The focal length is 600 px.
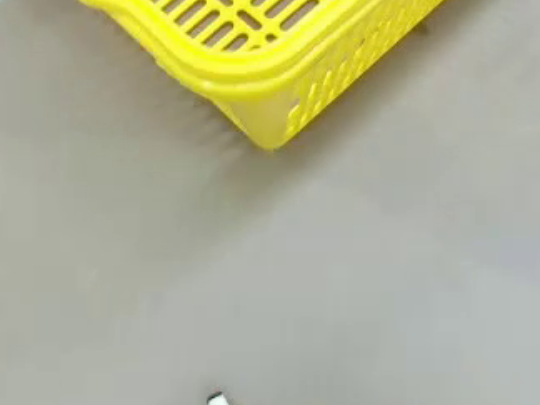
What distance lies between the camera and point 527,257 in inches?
14.20

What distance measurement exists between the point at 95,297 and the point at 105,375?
0.051 m

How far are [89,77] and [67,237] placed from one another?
11.3cm

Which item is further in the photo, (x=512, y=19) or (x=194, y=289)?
(x=512, y=19)

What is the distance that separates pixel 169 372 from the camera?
1.167 feet

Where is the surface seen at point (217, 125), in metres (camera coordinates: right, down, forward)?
(-0.033, -0.050, 0.389)

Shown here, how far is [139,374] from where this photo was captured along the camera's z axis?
35.6cm

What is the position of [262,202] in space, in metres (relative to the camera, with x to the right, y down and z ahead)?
(-0.004, 0.000, 0.376)

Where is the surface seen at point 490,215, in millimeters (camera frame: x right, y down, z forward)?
(141, 6, 367)

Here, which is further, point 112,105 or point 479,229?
point 112,105

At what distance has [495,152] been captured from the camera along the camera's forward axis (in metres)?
0.376

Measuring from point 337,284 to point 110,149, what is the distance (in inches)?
6.72

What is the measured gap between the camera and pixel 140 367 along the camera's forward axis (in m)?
0.357

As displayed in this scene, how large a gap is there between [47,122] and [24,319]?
13.6 cm

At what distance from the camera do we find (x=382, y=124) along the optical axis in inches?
15.09

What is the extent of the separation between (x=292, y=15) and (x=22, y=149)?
0.677 feet

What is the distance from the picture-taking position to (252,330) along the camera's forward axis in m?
0.359

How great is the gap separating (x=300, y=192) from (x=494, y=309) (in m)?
0.141

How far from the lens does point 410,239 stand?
0.367 meters

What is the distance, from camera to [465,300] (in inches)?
14.05
